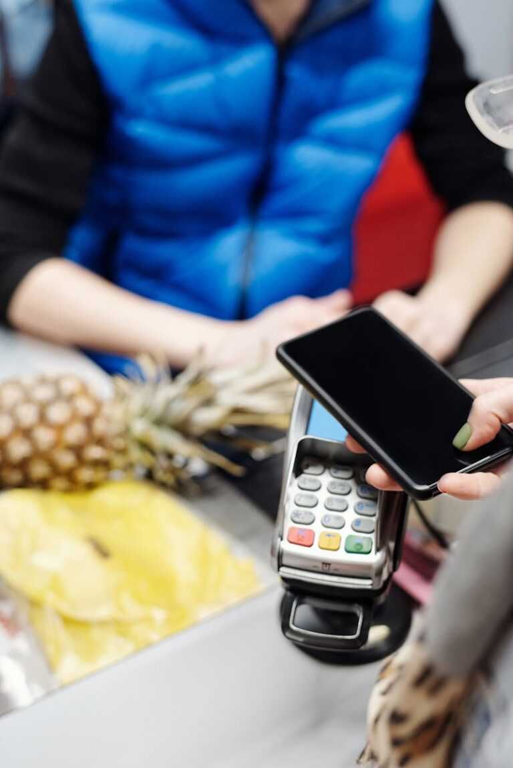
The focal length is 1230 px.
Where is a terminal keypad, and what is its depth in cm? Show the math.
Pixel: (331, 510)
Edge pixels: (304, 459), (357, 557)
Size in pixels = sqrt((357 - 304)^2 + (557 - 459)^2) = 111 px
Physical size ≈ 7.6 cm
Distance from the camera = focal length * physical size / size in pixels = 1230 * 7.6 / 111 = 84.2 cm
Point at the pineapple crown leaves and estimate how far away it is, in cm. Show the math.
Pixel: (199, 411)
Edge pixels: (117, 420), (293, 396)
Size in pixels = sqrt((293 - 117)^2 + (420 - 396)^2) = 178 px
Physical size ≈ 16.1 cm
Distance from the camera = focal length * physical size / size in pixels = 1230 * 16.1 / 178 = 111.3 cm
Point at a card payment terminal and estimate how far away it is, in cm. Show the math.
Pixel: (336, 543)
Edge pixels: (300, 386), (353, 662)
Size in pixels = sqrt((353 - 300)^2 + (662 - 386)^2) = 281 px
Physical size ≈ 19.3 cm
Distance from the camera = focal length * physical size / size in pixels = 1230 * 19.3 / 281 = 84.5 cm
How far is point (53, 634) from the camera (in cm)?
94.1
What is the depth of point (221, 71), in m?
1.321
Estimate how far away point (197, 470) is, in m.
1.111
